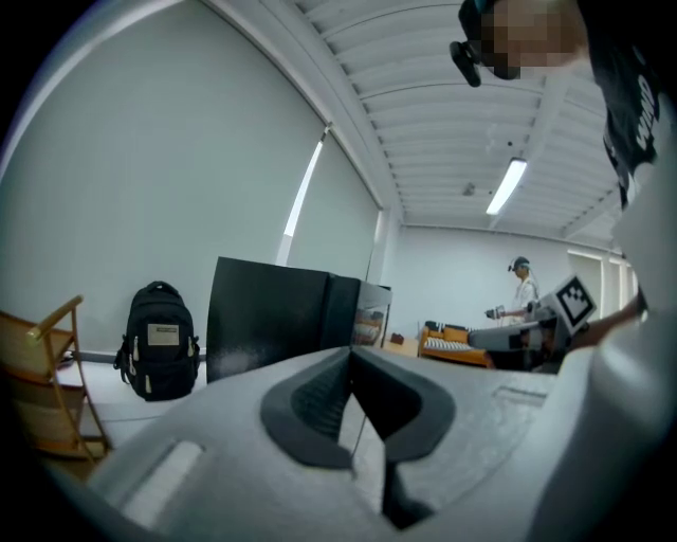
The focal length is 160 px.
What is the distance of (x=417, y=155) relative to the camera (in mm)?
1728

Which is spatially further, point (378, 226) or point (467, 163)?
point (378, 226)

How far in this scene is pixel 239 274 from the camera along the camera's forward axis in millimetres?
290

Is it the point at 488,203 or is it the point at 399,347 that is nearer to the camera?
the point at 399,347

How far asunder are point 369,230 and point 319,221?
121.7 centimetres

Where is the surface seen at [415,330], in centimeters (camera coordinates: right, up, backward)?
(143.2, -122.4, -296.7)

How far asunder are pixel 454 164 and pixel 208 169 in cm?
258.8

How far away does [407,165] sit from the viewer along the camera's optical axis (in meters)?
1.97

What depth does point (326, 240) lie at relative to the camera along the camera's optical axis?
5.224 feet

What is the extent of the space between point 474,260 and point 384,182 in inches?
93.67

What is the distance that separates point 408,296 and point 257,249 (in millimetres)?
2960

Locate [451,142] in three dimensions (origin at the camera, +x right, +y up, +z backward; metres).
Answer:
(1.246, 1.496, -1.357)

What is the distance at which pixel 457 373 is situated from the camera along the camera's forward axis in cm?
6.2

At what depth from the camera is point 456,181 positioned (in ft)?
6.38

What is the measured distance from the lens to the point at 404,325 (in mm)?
3067

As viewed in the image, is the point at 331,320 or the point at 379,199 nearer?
the point at 331,320

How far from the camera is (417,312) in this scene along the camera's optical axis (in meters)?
3.02
